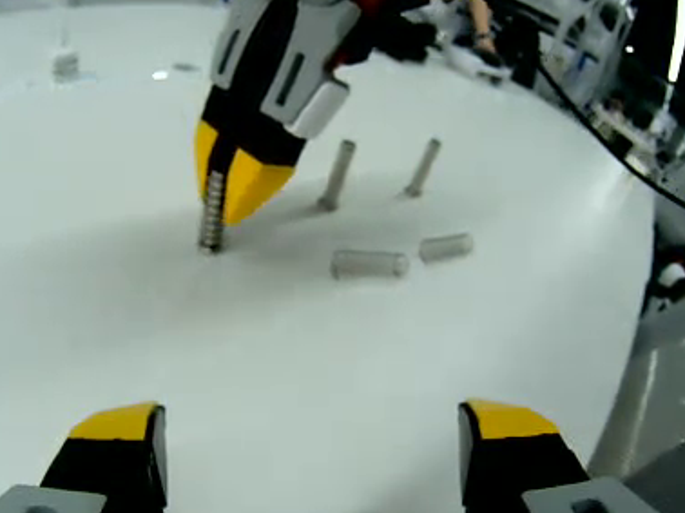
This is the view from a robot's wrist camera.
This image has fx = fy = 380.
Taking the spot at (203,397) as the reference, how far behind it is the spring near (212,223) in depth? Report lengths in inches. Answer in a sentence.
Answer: The spring near (212,223) is farther by 2.1 inches.
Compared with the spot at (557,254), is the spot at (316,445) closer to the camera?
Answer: Yes
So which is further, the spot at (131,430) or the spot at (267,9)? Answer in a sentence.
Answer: That's the spot at (267,9).
